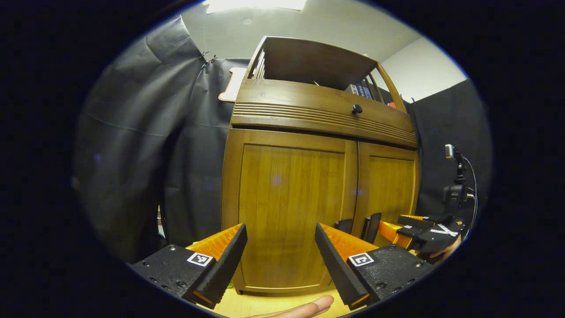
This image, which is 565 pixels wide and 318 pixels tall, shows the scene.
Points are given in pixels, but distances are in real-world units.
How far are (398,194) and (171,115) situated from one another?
0.85 meters

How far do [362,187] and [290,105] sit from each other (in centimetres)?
24.9

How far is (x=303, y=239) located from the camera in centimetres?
23.7

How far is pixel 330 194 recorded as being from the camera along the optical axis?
9.96 inches

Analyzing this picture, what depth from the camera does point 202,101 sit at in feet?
2.05

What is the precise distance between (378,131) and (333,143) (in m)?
0.14

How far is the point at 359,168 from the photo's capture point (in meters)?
0.26

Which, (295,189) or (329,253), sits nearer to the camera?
(329,253)

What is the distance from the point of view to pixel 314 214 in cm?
24.5

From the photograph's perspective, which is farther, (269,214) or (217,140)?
(217,140)

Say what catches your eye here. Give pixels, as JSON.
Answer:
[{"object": "pale table", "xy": [269, 304]}]

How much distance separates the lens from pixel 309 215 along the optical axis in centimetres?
24.4

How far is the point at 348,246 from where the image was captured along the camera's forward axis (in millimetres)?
88

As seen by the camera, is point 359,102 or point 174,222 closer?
point 359,102

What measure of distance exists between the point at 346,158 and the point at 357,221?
15.6cm

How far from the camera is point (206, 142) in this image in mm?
615

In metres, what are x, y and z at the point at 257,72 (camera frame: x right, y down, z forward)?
(-0.093, -0.382, 0.427)

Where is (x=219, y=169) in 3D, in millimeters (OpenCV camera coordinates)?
(-293, 44, 615)
